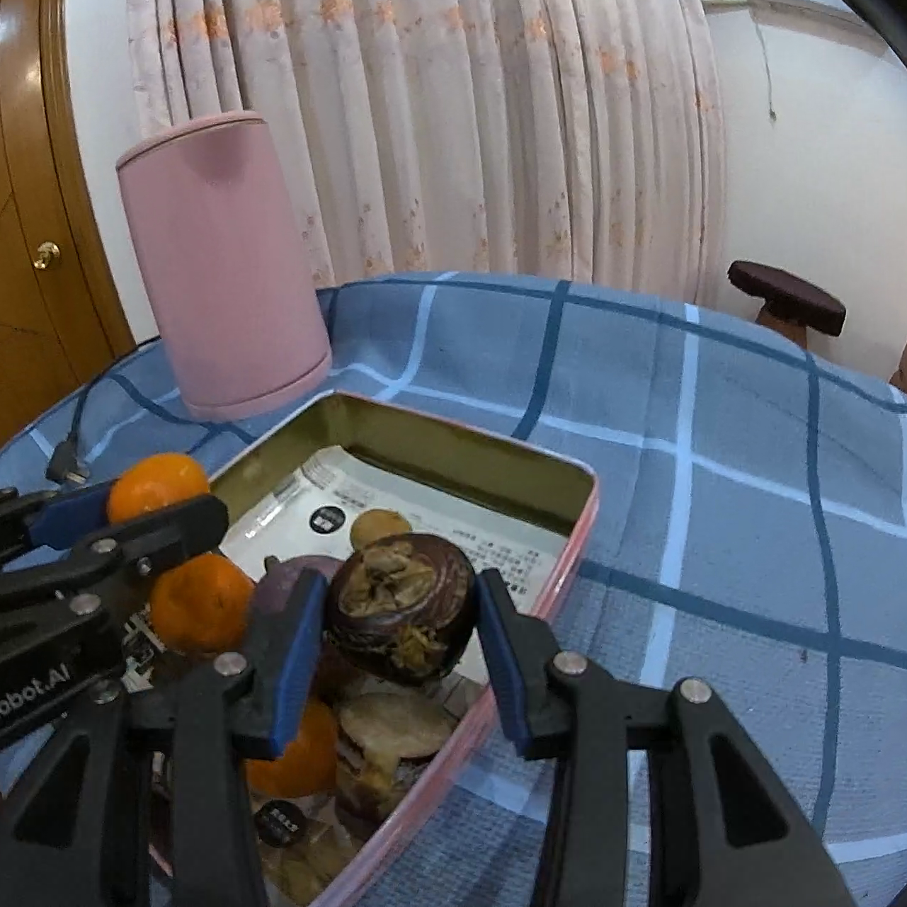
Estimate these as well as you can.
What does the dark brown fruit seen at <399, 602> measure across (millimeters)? 38
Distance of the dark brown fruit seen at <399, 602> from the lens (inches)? 4
